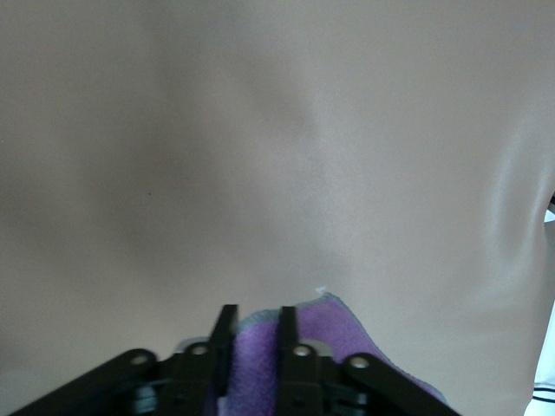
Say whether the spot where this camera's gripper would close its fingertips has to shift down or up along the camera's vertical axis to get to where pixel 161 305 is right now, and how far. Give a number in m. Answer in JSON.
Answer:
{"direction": "down", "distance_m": 0.067}

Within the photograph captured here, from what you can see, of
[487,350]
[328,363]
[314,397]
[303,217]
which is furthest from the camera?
[487,350]

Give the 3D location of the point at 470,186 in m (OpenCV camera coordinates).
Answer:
(0.224, -0.029, 0.393)

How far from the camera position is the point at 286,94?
32.5cm

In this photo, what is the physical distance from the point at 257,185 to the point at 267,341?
0.844ft

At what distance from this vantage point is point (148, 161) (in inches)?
13.87

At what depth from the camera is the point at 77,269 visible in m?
0.42

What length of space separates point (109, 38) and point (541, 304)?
0.66 m

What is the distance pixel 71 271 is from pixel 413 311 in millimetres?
475

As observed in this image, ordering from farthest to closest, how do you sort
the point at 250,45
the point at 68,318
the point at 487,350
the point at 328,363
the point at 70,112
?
the point at 487,350
the point at 68,318
the point at 70,112
the point at 250,45
the point at 328,363

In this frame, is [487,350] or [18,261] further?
[487,350]

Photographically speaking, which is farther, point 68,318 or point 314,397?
point 68,318

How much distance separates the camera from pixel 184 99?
321 millimetres

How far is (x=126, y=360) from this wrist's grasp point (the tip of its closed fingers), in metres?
0.07

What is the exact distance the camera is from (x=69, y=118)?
324mm

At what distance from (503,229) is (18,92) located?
1.833 feet

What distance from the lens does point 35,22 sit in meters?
0.28

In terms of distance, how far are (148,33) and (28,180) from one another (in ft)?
0.68

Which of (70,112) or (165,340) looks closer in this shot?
(70,112)

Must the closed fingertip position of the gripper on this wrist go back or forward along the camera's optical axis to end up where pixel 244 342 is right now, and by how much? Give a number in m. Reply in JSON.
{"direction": "back", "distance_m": 0.033}

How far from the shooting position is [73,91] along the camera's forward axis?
1.023 ft

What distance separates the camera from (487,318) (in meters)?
0.52

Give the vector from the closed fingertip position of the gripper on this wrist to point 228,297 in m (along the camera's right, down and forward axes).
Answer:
(-0.060, 0.055, 0.295)

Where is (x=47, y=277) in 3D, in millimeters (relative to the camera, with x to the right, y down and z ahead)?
(-296, 84, 424)

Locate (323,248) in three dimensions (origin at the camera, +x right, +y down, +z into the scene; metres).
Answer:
(0.054, 0.046, 0.426)

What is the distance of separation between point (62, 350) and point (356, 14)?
22.86 inches

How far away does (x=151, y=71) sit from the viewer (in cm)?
30.7
